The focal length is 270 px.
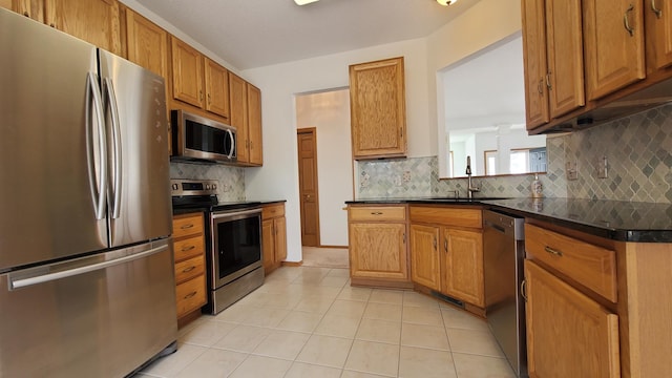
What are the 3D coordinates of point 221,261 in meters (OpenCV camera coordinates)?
(-1.02, 0.64, 2.34)

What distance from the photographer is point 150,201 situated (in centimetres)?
155

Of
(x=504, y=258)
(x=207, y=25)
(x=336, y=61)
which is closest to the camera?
(x=504, y=258)

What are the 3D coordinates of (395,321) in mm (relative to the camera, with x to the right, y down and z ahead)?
(456, 1020, 2035)

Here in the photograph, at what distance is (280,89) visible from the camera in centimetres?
361

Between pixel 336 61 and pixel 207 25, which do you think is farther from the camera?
pixel 336 61

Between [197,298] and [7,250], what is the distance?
1291mm

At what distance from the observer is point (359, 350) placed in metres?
1.69

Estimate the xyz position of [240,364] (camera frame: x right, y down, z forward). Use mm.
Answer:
(-570, 1054, 1589)

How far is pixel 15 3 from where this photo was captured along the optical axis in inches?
53.9

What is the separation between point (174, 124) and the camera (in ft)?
7.54

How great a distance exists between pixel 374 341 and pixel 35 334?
5.56 ft

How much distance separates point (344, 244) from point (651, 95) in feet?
13.4

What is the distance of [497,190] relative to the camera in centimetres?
247

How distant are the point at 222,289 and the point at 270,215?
3.60 ft

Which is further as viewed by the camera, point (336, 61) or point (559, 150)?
point (336, 61)

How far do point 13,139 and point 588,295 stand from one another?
2147 millimetres

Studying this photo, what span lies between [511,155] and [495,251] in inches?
263

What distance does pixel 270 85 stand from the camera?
365 centimetres

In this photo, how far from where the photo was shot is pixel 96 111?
4.18ft

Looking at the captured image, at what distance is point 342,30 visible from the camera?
286cm

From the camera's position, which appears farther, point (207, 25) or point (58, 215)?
point (207, 25)

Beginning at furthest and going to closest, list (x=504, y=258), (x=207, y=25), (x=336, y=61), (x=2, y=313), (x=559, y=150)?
(x=336, y=61) > (x=207, y=25) > (x=559, y=150) > (x=504, y=258) > (x=2, y=313)
